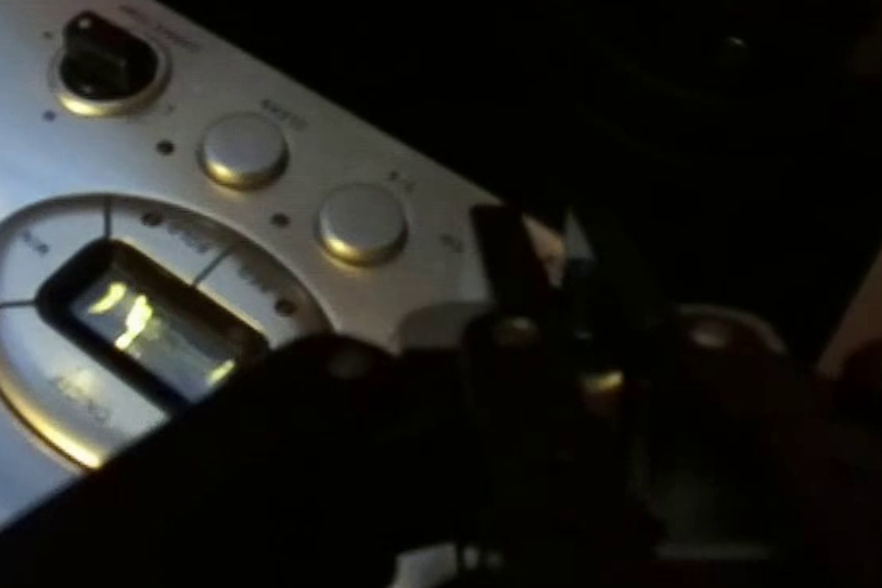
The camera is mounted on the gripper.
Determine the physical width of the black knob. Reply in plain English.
Width-wise, the black knob comes in at 1.7 centimeters.
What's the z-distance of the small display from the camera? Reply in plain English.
The range from the camera to the small display is 18.7 centimeters.
